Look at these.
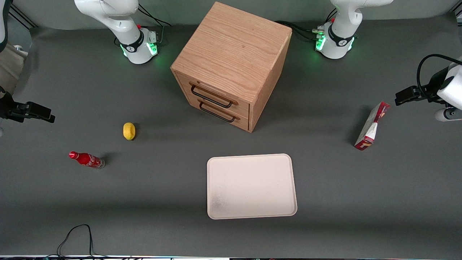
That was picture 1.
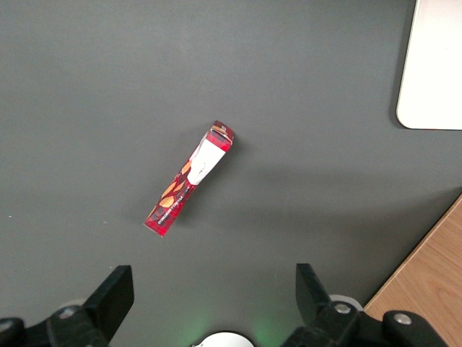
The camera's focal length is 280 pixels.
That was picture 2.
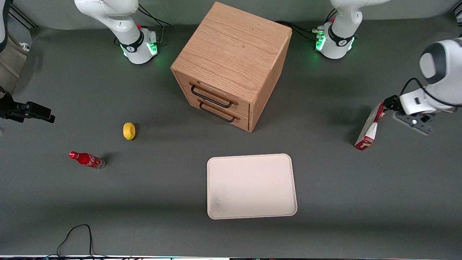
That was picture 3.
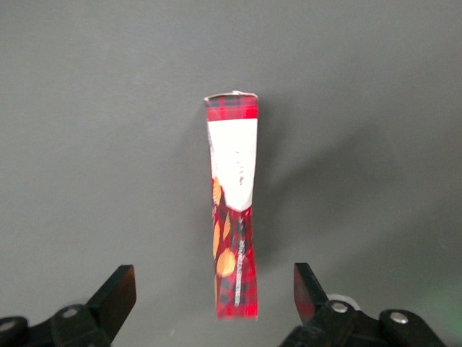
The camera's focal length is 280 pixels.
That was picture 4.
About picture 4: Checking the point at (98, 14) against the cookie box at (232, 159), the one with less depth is the cookie box at (232, 159).
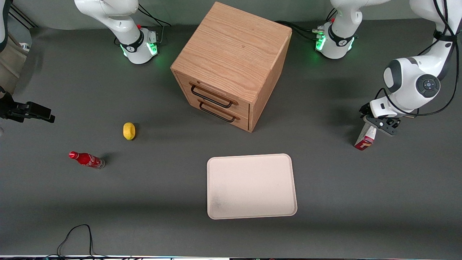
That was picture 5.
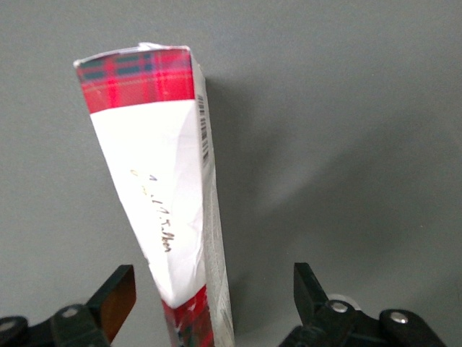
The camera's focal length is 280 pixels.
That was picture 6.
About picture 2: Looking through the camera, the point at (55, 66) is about 52.1 cm away.
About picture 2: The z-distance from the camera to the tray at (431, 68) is 49.2 cm.
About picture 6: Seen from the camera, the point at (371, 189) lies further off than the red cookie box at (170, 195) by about 11.7 cm.
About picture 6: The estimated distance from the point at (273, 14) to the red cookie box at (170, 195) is 15.2 cm.
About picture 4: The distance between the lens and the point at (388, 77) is 31.4 cm.
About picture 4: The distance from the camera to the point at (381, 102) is 32.1 cm.
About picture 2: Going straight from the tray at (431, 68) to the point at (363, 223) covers 31.4 cm.
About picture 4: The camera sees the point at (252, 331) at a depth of 40.7 cm.
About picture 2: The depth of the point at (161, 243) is 62.0 cm.
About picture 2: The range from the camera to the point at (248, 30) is 48.9 cm.
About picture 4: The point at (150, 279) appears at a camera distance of 37.7 cm.
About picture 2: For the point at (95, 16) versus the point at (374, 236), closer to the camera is the point at (95, 16).
